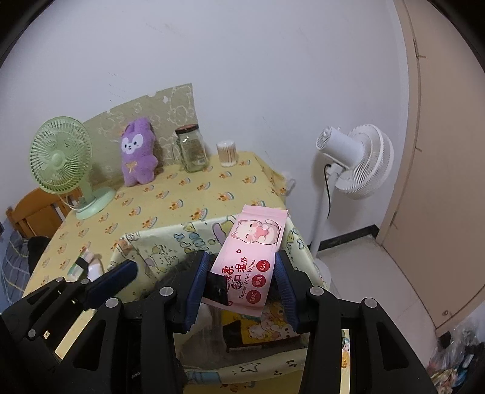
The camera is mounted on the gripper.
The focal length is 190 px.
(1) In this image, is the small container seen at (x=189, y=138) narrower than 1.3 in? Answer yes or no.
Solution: no
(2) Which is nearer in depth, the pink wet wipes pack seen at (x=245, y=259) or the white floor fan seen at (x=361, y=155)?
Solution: pink wet wipes pack
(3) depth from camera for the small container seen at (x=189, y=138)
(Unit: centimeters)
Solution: 50.8
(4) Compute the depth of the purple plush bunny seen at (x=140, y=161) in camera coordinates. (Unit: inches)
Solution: 20.6
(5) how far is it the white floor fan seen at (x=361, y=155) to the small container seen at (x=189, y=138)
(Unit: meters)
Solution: 0.561
